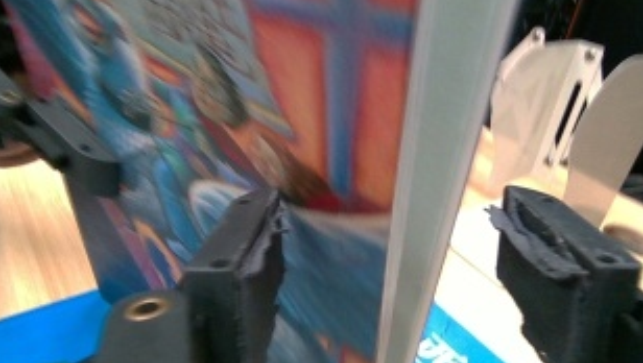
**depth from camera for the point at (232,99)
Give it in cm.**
11.9 centimeters

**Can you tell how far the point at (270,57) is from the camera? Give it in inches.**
4.1 inches

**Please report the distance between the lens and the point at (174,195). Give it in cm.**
16.0 centimeters

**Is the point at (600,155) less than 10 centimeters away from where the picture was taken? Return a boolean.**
false

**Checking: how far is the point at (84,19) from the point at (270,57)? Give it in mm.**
85 millimeters

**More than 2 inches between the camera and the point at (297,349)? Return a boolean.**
true

